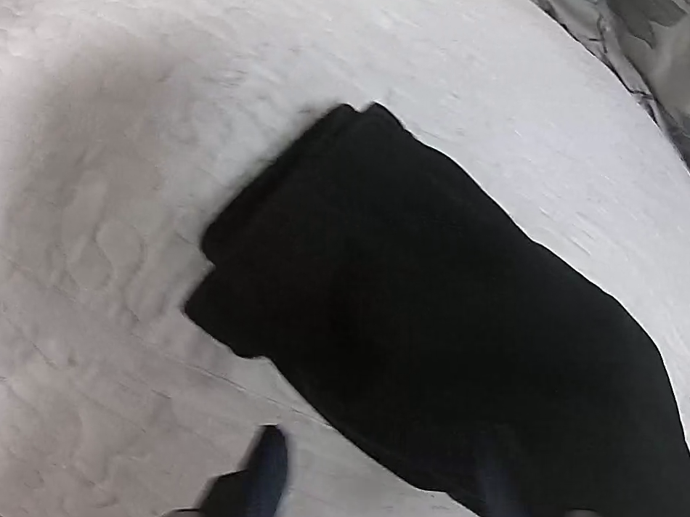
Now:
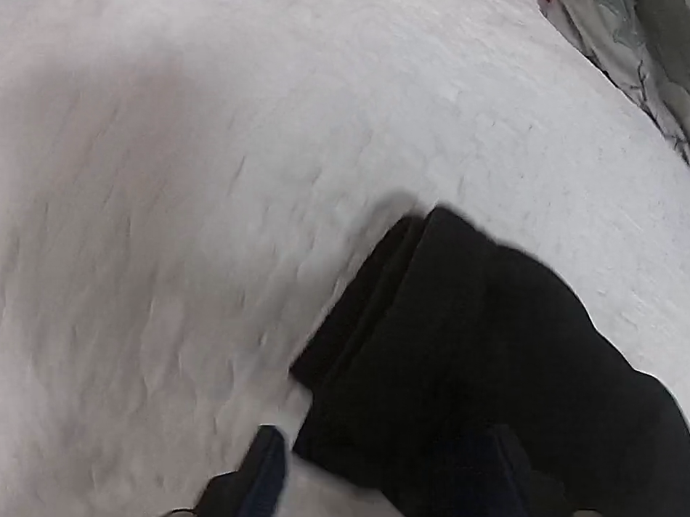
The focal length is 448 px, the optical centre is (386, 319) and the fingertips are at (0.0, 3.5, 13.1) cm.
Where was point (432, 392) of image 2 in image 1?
[341, 264]
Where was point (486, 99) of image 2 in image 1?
[423, 29]
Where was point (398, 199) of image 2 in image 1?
[320, 104]
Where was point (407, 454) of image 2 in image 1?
[309, 331]
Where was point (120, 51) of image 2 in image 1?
out of view
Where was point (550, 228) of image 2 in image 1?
[488, 147]
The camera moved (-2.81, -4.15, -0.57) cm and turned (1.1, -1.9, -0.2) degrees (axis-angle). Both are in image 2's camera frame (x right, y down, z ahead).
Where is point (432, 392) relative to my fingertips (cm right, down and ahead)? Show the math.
Match in image 1: (341, 264)
Lens distortion: small
Corrected for the turn = (341, 264) rotated by (-1.1, 1.9, 0.2) degrees = (356, 273)
Shift in y = 273 − 392 = -119 px
Pixels from centre = 273 − 319 = -46 px
Depth = (focal length × move down − pixels from centre × move ahead) ÷ shift = (448 × (-4.15) − (-46) × (-0.57)) ÷ (-119) = (-1859.2 − 26.22) ÷ (-119) = -1885.42 ÷ (-119) = 15.8 cm
Right of the camera = (x − centre x) × depth ÷ focal length = (432 − 386) × 15.8 ÷ 448 = 1.6 cm
Down from the camera = (y − centre y) × depth ÷ focal length = (392 − 319) × 15.8 ÷ 448 = 2.6 cm
From the fingertips = (right, down, depth) − fingertips = (1.6, 2.6, 15.8) − (0.0, 3.5, 13.1) = (1.6, -0.9, 2.7) cm
Between the fingers? no
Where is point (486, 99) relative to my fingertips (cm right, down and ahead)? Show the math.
Match in image 1: (423, 29)
Lens distortion: too large to triangulate
Estimated depth ≈ 24.1 cm
Right of the camera ≈ 6.0 cm
Down from the camera ≈ -13.2 cm
From the fingertips = (right, down, depth) − fingertips = (6.0, -13.2, 24.1) − (0.0, 3.5, 13.1) = (6.0, -16.7, 11.0) cm
Between the fingers? no
